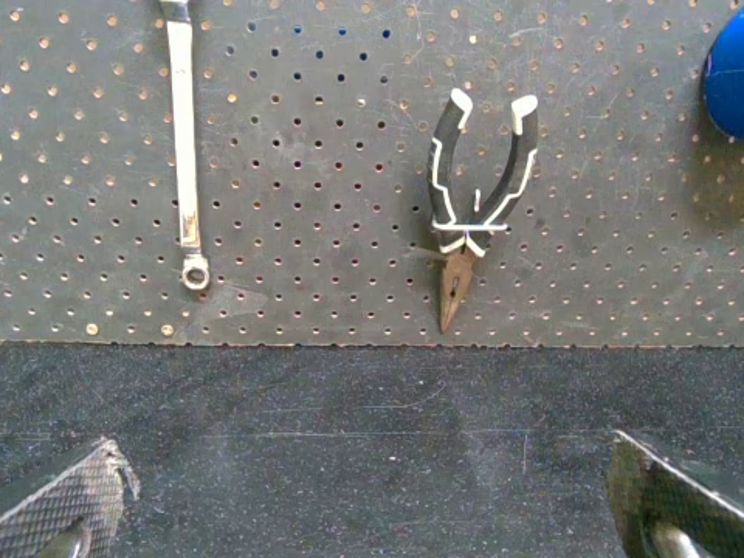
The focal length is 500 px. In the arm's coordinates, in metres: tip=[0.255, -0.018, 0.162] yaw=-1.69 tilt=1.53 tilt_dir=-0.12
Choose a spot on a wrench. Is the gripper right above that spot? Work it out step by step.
Wrench: at (185, 140)
Where the gripper would land: below the image
Error right in the image ≈ -0.112 m
Error up in the image ≈ 0.223 m
Image right, in the arm's axes = (cos(yaw), sin(yaw)) = (cos(-1.69), sin(-1.69)) = (-0.119, -0.993)
Image up, in the arm's axes = (-sin(yaw), cos(yaw)) = (0.993, -0.119)
Move = error right * image right + error up * image up = -0.112 * (-0.119, -0.993) + 0.223 * (0.993, -0.119) = (0.235, 0.085) m
Goal = tip + move = (0.255, -0.018) + (0.235, 0.085) = (0.490, 0.067) m
Distance to move = sqrt(0.235^2 + 0.085^2) = 0.250 m
Lined up (within 0.02 m)? 0.250 >= 0.02, so no
